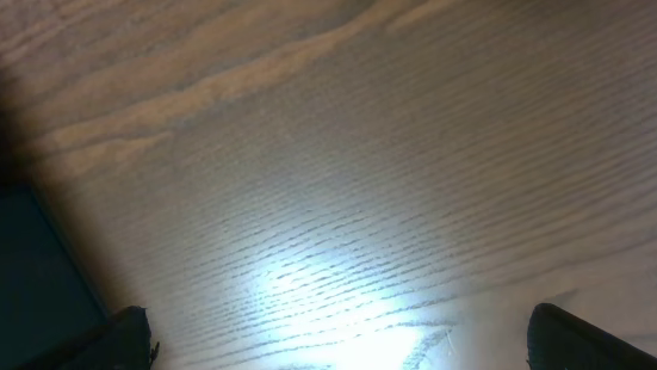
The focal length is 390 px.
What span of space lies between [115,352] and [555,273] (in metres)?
0.233

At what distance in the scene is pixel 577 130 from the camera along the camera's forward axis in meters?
0.206

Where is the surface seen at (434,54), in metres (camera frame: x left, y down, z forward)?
(-0.057, -0.070, 0.207)

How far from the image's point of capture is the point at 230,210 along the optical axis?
24.2 cm

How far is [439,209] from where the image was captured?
22.6 centimetres

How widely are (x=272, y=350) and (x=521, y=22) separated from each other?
0.249 metres

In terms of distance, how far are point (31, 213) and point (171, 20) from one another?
0.484ft

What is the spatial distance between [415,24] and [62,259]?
255 mm

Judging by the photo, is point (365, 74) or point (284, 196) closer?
point (365, 74)

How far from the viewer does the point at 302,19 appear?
0.691ft

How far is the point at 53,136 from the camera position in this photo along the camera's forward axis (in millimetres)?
244

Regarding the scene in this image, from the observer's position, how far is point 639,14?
191 millimetres

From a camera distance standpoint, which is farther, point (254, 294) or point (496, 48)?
point (254, 294)

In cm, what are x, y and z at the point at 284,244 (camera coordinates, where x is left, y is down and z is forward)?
(2.8, 3.7, 24.3)

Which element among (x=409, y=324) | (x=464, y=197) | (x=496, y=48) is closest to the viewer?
(x=496, y=48)

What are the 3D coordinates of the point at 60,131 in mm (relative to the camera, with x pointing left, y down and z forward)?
(168, -33, 243)

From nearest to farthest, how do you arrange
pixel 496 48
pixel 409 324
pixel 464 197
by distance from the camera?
pixel 496 48
pixel 464 197
pixel 409 324

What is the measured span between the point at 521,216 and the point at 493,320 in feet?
0.228

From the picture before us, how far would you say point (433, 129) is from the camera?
0.708ft

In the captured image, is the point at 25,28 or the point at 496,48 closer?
the point at 496,48

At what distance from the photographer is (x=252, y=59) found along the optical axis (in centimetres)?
21.9

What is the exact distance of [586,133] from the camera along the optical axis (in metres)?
0.206

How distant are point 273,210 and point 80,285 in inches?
5.42
